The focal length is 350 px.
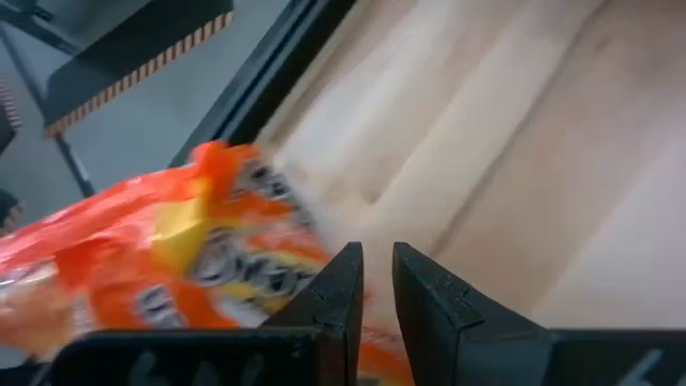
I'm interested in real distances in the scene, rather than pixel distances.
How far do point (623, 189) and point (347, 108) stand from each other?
140 millimetres

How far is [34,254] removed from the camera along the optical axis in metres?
0.100

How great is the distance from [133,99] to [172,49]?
32.6 centimetres

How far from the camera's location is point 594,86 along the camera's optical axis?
6.12 inches

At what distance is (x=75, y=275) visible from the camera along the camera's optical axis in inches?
3.78

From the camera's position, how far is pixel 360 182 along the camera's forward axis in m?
0.192

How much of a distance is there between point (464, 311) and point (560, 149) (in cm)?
12.5

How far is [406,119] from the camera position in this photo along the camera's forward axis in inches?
7.48

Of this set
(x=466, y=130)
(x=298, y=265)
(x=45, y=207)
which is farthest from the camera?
(x=45, y=207)

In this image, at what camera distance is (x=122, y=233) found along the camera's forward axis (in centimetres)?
9.6

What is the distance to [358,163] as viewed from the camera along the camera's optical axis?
196 millimetres

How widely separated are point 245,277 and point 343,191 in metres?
0.100

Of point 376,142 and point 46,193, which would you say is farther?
point 46,193

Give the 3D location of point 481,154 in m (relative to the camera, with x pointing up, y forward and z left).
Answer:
(0.020, 0.169, -0.066)

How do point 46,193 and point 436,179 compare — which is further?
point 46,193

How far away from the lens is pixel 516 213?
0.156 m

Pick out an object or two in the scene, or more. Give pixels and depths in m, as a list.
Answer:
- orange noodle packet (183, 267): 0.094 m

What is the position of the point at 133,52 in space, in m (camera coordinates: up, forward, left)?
(0.803, 1.915, 1.184)
